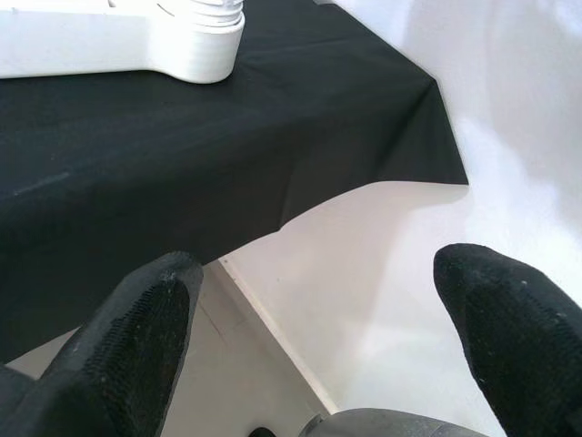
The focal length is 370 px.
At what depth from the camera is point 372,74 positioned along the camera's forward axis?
0.352m

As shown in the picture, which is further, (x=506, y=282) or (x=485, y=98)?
(x=485, y=98)

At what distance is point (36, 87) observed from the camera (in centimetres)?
21.6

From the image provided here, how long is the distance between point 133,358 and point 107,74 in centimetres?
23.0

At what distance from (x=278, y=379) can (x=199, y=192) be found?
28.02 inches

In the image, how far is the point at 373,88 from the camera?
341mm

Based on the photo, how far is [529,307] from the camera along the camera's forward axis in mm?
68

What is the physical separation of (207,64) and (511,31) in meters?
0.252

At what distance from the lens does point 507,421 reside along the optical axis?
2.90 inches

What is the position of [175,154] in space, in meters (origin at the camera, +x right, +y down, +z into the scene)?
(-0.071, -0.039, 0.223)

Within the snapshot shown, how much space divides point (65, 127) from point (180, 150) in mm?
62

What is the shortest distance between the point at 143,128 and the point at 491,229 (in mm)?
349

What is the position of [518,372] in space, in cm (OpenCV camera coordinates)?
(4.1, 2.8, 6.9)

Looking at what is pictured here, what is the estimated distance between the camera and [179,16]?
21.4 centimetres

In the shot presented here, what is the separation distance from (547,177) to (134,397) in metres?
0.377

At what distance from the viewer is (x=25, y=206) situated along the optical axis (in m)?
0.177

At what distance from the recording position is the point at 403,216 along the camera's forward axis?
46.9cm

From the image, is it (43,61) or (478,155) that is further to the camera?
(478,155)

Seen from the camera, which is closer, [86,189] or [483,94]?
[86,189]

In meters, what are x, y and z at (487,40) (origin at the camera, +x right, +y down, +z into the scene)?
(0.169, -0.157, 0.325)

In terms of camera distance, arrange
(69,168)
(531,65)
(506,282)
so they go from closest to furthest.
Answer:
(506,282), (69,168), (531,65)

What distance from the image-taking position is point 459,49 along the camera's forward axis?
0.345m

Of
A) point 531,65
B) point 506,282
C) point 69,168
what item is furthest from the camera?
point 531,65
